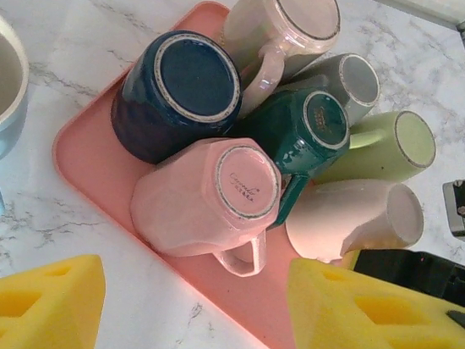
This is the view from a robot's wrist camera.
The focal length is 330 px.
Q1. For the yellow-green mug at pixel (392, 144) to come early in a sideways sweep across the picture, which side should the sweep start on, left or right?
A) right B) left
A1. A

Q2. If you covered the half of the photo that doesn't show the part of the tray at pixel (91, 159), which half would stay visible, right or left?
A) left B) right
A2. A

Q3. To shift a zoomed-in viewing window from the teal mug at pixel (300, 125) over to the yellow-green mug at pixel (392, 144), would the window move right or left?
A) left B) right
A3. B

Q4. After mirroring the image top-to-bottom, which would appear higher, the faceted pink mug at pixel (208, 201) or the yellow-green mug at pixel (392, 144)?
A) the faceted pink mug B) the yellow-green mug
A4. A

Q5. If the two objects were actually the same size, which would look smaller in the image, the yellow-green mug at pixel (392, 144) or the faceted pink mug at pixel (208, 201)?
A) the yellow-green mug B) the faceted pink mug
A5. A

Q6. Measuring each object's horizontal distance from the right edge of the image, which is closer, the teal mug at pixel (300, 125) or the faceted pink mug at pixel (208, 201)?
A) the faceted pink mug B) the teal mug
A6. B

